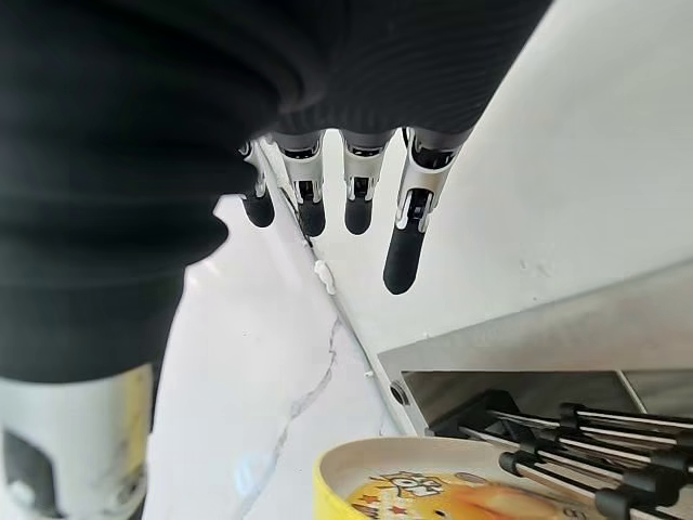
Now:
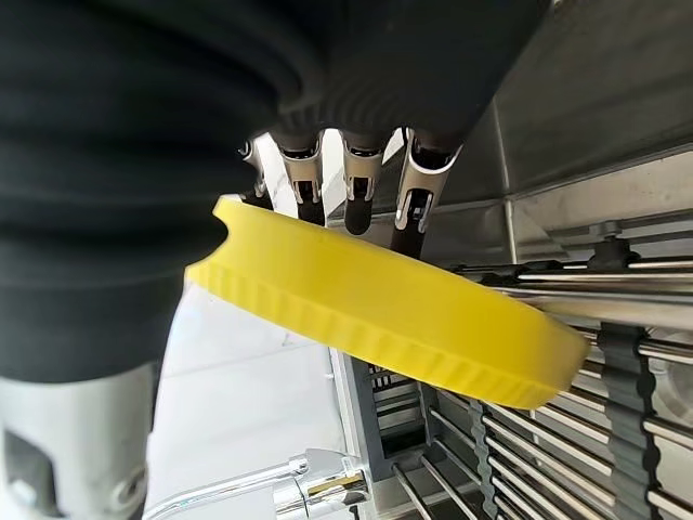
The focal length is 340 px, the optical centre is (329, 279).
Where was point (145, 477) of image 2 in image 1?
on the gripper
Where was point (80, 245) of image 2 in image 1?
on the gripper
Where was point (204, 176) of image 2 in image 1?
on the gripper
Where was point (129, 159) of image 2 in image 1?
on the gripper
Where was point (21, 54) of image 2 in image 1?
on the gripper
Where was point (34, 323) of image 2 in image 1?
on the gripper
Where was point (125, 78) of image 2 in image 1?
on the gripper
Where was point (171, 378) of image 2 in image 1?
out of view
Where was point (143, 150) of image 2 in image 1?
on the gripper
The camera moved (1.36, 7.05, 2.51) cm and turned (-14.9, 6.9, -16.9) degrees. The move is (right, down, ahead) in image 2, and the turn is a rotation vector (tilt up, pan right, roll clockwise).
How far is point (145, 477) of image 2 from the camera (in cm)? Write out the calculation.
Match in image 1: it moves with the camera, so can't triangulate
Estimated depth ≈ 6.9 cm
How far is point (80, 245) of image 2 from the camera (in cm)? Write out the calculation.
Match in image 1: it moves with the camera, so can't triangulate
Estimated depth ≈ 4.4 cm
